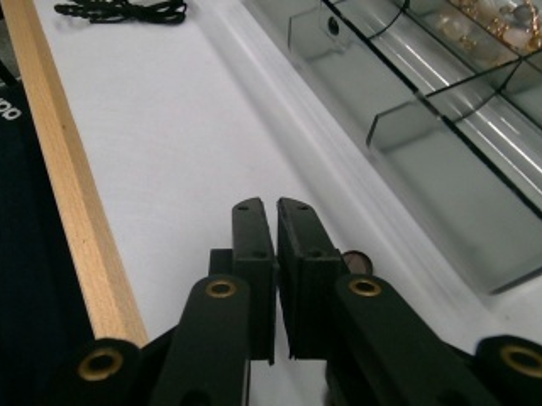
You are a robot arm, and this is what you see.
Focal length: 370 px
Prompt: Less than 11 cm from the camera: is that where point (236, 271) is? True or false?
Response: True

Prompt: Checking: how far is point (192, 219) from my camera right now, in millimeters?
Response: The depth is 131 mm.

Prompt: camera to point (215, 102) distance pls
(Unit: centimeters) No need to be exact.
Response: Close to 16 cm.

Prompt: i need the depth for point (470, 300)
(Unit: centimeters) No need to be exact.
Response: It's roughly 12 cm from the lens.

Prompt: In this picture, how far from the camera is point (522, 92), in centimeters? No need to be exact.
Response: Somewhere near 14 cm.

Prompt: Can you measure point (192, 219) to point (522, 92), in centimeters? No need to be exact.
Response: About 13 cm apart.

